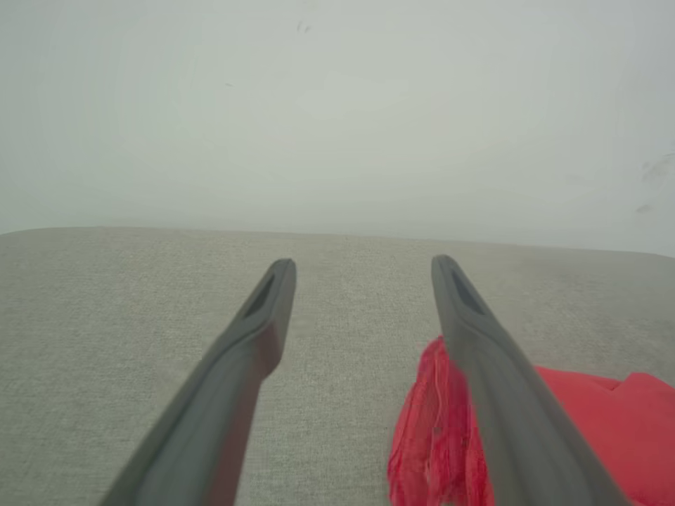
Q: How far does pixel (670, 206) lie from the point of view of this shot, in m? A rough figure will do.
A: The depth is 0.67 m.
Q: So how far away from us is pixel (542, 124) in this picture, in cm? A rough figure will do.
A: Depth: 58 cm.
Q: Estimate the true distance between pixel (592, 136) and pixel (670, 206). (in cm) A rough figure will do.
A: Best guess: 30 cm.
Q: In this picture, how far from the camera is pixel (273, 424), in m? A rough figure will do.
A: Pixel (273, 424) sits about 0.24 m away.
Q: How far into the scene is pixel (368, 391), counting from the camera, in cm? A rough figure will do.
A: It's roughly 27 cm from the lens.
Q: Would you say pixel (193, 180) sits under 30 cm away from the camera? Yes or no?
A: no
